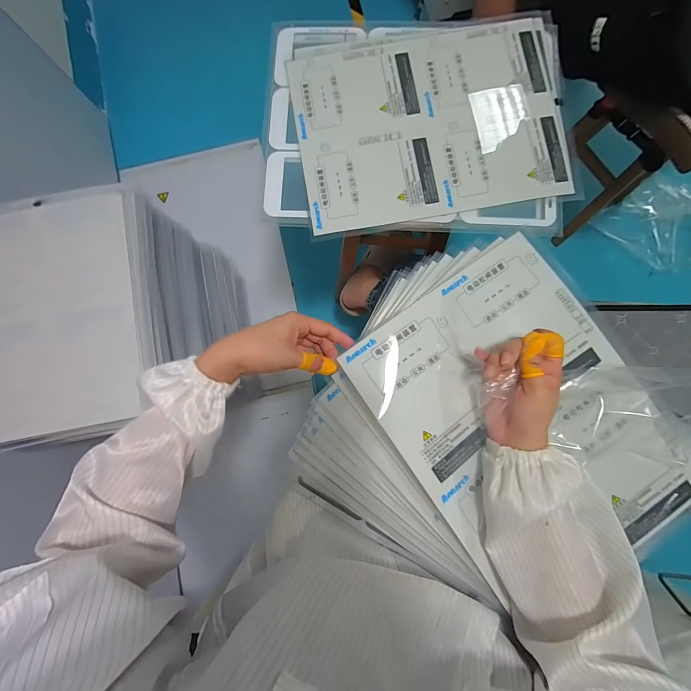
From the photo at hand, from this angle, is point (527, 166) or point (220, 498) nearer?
point (527, 166)

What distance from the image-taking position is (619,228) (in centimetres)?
104.0

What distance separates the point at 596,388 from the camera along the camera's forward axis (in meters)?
0.372

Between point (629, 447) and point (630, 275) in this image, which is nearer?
point (629, 447)

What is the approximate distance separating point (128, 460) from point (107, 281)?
0.481 m

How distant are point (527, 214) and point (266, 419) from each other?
2.907 ft

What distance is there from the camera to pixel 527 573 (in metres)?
0.326

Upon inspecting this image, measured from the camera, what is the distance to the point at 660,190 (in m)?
1.013

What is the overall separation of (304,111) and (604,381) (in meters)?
0.533

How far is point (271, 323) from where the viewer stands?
0.351 metres

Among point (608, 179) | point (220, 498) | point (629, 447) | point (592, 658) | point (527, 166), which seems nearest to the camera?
point (592, 658)

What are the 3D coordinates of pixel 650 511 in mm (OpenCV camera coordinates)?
(347, 189, 370)

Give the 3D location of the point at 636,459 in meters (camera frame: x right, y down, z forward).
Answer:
(0.340, 0.132, 0.379)

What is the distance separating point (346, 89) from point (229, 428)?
91.7 cm

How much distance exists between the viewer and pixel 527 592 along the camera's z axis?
0.323 meters

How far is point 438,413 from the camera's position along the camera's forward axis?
371 millimetres

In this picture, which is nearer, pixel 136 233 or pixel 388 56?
pixel 388 56

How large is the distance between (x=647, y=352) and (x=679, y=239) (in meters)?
0.812

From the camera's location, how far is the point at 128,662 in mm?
213

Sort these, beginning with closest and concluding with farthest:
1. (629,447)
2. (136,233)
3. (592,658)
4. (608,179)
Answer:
(592,658), (629,447), (136,233), (608,179)

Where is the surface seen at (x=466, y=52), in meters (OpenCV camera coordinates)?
(0.177, -0.429, 0.468)

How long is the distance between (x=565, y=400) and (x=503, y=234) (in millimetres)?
211

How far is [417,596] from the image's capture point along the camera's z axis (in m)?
0.307
